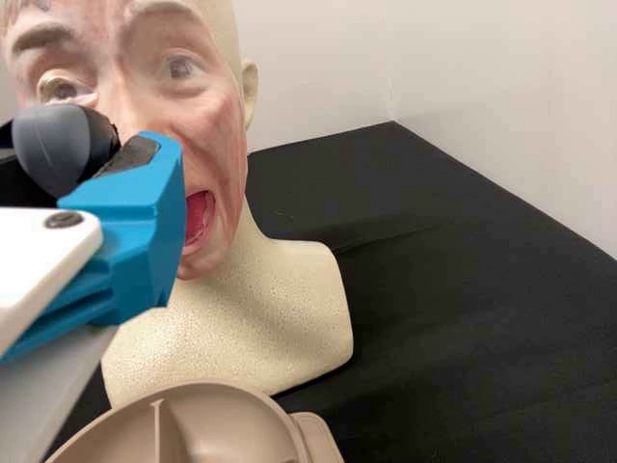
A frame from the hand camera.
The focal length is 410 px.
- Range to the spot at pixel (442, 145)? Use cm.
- 72.4 cm
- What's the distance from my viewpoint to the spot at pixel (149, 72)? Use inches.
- 8.3 in
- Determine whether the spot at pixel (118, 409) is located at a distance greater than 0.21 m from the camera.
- yes
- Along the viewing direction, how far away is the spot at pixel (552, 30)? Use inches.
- 16.7 in
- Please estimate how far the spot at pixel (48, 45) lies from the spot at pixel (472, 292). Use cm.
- 36.8 cm
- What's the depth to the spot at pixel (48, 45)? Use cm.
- 20.1 cm
